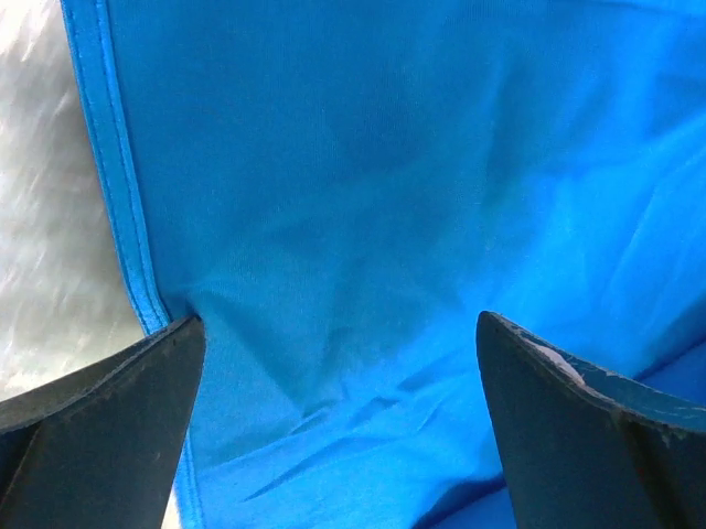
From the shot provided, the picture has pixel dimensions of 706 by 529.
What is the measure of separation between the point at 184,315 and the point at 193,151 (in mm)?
50

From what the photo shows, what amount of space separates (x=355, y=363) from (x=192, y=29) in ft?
0.41

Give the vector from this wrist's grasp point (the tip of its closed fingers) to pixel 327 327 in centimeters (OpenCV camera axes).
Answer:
(-0.4, 0.3, 1.9)

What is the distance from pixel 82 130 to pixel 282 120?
48 mm

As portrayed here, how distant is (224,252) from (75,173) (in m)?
0.04

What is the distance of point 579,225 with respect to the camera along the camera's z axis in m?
0.19

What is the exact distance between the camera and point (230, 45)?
112 mm

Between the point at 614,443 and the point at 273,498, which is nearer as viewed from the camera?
the point at 614,443

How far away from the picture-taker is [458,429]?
23.0 centimetres

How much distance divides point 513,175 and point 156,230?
0.12m

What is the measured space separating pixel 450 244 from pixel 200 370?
95 mm

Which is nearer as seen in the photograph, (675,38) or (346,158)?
(346,158)

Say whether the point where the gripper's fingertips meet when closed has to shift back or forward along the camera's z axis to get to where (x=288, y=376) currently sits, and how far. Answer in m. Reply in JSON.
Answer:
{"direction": "forward", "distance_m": 0.023}

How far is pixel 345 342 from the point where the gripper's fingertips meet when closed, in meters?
0.03

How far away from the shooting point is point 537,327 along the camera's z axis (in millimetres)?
213

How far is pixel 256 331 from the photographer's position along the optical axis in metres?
0.16

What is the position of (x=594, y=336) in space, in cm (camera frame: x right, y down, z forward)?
(11.5, 3.5, 22.9)

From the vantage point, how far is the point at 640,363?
0.820ft

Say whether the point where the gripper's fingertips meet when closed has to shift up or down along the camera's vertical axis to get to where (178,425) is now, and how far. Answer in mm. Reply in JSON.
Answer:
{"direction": "down", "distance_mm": 24}

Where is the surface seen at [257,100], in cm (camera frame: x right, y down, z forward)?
(-2.5, -4.2, 12.2)

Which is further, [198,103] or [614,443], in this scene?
[198,103]

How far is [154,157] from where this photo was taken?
0.12 m

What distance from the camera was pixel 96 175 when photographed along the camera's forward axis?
11.6 centimetres

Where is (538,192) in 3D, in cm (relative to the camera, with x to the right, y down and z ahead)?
(6.6, -2.6, 17.1)

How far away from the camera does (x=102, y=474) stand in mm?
86

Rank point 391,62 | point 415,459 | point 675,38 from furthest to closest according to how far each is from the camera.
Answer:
point 415,459, point 675,38, point 391,62

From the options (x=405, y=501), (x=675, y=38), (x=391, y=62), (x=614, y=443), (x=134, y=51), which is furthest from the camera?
(x=405, y=501)
